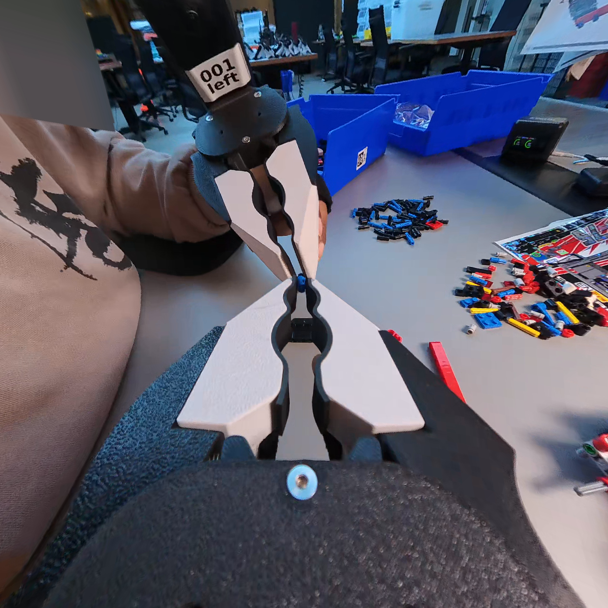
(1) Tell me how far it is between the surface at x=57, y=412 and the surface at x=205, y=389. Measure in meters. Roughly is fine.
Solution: 0.18 meters
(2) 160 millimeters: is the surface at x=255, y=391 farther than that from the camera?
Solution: no
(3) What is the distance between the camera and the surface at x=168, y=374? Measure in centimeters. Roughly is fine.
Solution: 8 centimeters
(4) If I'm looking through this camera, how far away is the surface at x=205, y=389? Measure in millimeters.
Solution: 72 millimeters
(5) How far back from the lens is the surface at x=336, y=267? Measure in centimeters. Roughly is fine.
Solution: 31 centimeters
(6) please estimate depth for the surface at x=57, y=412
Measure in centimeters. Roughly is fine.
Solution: 17 centimeters
